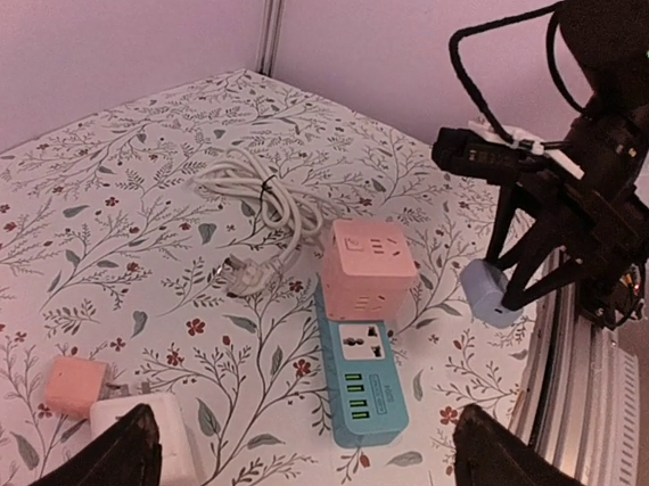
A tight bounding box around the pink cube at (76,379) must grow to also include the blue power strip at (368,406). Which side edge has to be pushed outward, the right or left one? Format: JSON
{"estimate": "right"}
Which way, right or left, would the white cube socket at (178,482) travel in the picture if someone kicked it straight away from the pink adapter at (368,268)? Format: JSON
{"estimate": "left"}
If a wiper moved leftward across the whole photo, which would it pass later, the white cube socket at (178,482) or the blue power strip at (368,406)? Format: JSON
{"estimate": "the white cube socket"}
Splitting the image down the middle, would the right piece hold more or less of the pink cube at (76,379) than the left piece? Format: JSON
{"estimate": "less"}
